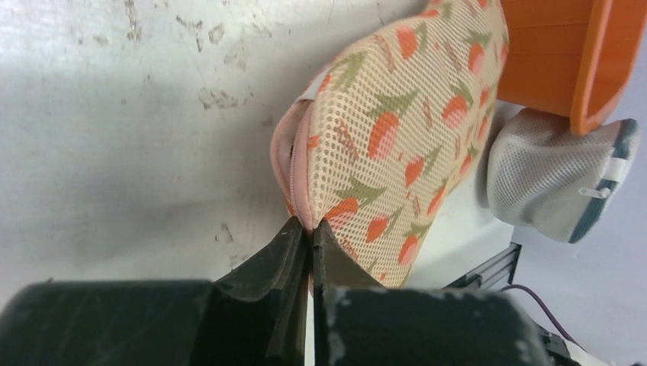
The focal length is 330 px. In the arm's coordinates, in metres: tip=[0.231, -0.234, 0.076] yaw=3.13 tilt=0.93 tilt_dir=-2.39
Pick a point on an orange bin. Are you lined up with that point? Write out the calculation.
Orange bin: pixel (576, 37)
Where the gripper would land, going straight down: (233, 190)
Error right in the image ≈ 0.301 m
Error up in the image ≈ 0.103 m
Image right, in the arm's axes = (cos(yaw), sin(yaw)) = (cos(3.13), sin(3.13)) = (-1.000, 0.012)
Image up, in the arm's axes = (-sin(yaw), cos(yaw)) = (-0.012, -1.000)
Move = error right * image right + error up * image up = 0.301 * (-1.000, 0.012) + 0.103 * (-0.012, -1.000) = (-0.302, -0.099) m
Target = tip + move = (0.231, -0.234) + (-0.302, -0.099) = (-0.071, -0.333) m
Length of the move = sqrt((-0.302)^2 + (-0.099)^2) = 0.318 m
Lined up (within 0.02 m)? 0.318 >= 0.02, so no
